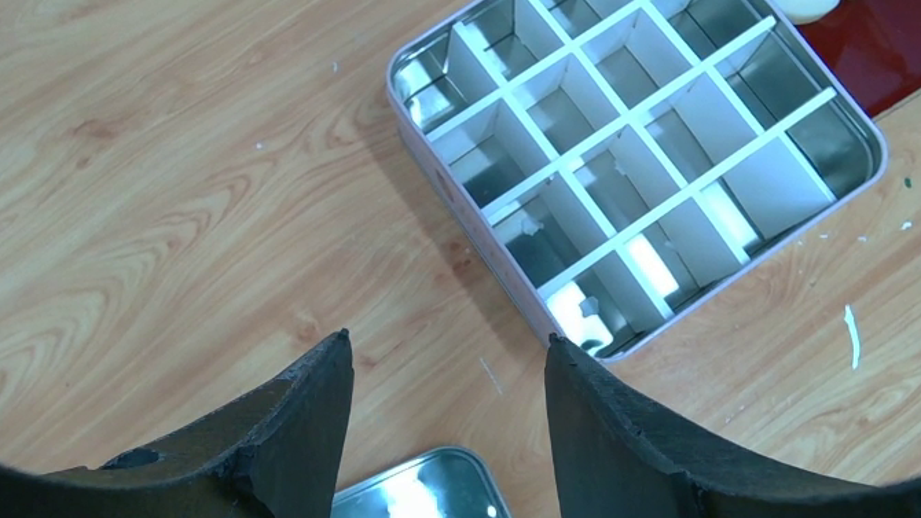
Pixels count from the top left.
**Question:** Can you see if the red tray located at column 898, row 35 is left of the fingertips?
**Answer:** No.

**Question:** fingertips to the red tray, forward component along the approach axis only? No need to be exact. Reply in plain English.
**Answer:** Close to 25 cm.

